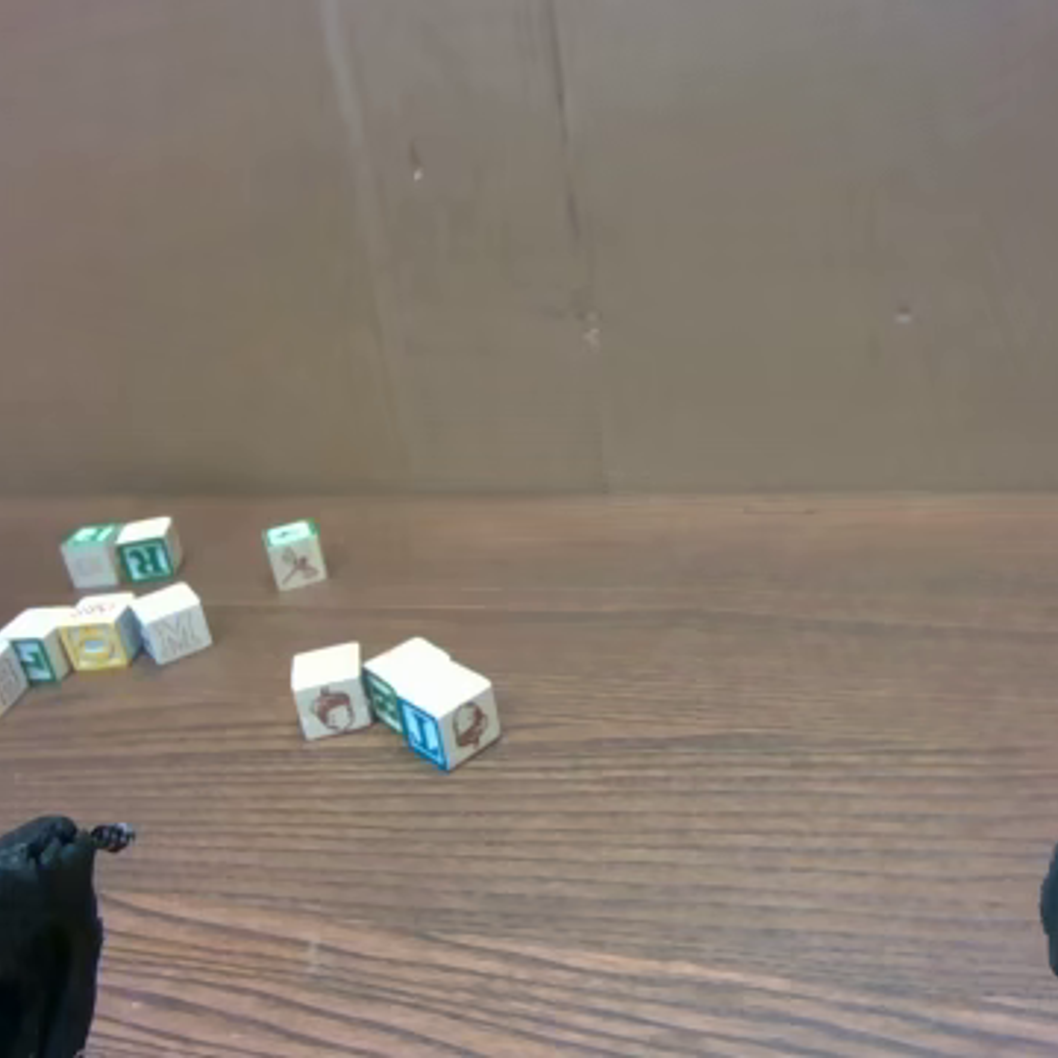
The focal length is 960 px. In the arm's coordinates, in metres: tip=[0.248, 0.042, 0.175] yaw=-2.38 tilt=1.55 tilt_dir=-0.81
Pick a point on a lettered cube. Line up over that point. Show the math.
Lettered cube: pixel (324, 674)
Where the gripper would land: below the picture
Gap right in the picture ≈ -0.141 m
Gap up in the picture ≈ 0.289 m
Picture right, in the arm's axes = (cos(yaw), sin(yaw)) = (cos(-2.38), sin(-2.38)) = (-0.724, -0.690)
Picture up, in the arm's axes = (-sin(yaw), cos(yaw)) = (0.690, -0.724)
Move = gap right * picture right + gap up * picture up = -0.141 * (-0.724, -0.690) + 0.289 * (0.690, -0.724) = (0.301, -0.112) m
Goal = tip + move = (0.248, 0.042) + (0.301, -0.112) = (0.549, -0.070) m
Length of the move = sqrt(0.301^2 + (-0.112)^2) = 0.321 m
Lined up before the move (within 0.02 m)? 0.321 >= 0.02, so no
